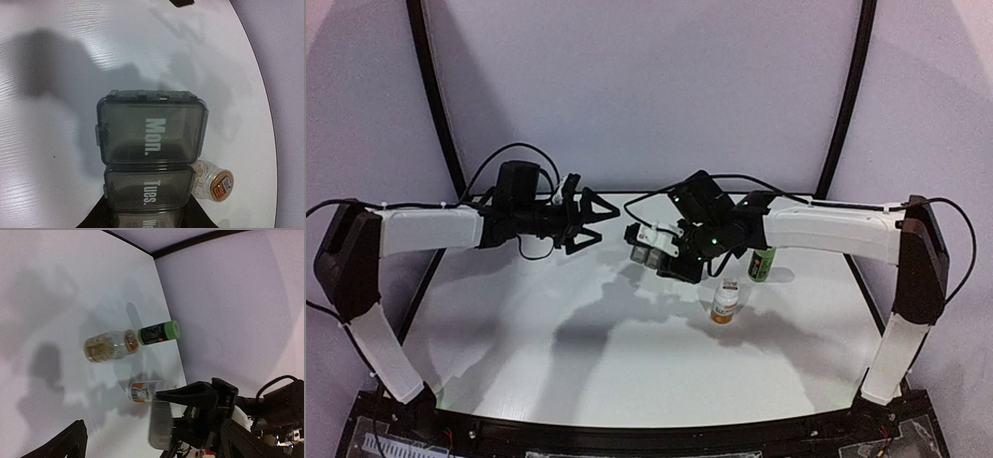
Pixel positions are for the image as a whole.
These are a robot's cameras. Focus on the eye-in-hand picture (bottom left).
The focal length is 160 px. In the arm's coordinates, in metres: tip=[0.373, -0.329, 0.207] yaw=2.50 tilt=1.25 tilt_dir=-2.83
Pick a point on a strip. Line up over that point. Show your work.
Strip: pixel (160, 422)
Spot straight below the gripper: (37, 414)
Error right in the image ~ 0.053 m
Error up in the image ~ 0.004 m
Image right, in the arm's axes = (cos(yaw), sin(yaw)) = (cos(2.50), sin(2.50)) = (-0.801, 0.598)
Image up, in the arm's axes = (-sin(yaw), cos(yaw)) = (-0.598, -0.801)
Move = error right * image right + error up * image up = 0.053 * (-0.801, 0.598) + 0.004 * (-0.598, -0.801) = (-0.045, 0.028) m
Goal = tip + move = (0.373, -0.329) + (-0.045, 0.028) = (0.328, -0.301) m
Distance to move = sqrt((-0.045)**2 + 0.028**2) = 0.053 m
Lined up before moving (within 0.02 m)? 0.053 >= 0.02, so no
